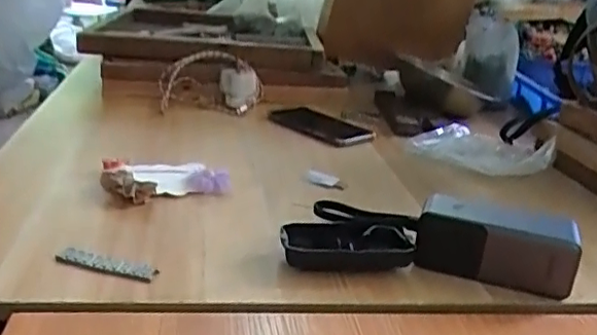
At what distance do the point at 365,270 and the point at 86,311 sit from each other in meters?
0.221

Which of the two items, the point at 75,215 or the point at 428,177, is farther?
the point at 428,177

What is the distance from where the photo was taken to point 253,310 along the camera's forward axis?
0.468 metres

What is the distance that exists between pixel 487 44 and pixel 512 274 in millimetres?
688

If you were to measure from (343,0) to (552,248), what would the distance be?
69.2 cm

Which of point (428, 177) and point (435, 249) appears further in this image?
point (428, 177)

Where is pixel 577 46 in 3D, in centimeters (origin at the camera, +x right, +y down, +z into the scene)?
(36.1, -15.6, 80.7)

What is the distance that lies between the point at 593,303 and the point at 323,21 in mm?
767

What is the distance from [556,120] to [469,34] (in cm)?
34.5

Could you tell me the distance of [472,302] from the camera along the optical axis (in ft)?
1.643

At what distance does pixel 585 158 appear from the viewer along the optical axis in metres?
0.771

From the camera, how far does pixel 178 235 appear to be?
1.869 ft

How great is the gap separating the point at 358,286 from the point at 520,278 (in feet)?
0.435

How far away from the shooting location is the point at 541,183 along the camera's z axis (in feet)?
2.638

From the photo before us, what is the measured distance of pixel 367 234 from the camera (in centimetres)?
54.0

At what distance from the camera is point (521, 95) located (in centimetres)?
112.2

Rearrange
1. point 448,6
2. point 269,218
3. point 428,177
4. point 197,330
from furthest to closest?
1. point 448,6
2. point 428,177
3. point 269,218
4. point 197,330

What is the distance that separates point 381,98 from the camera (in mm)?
1048

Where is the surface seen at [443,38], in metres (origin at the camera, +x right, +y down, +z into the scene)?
(0.308, -0.275, 1.331)

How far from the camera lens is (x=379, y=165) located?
30.65 inches

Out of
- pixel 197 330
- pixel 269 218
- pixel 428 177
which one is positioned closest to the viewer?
pixel 197 330

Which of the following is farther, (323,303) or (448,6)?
(448,6)

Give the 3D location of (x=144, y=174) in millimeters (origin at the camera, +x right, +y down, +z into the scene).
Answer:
(-161, 7, 655)
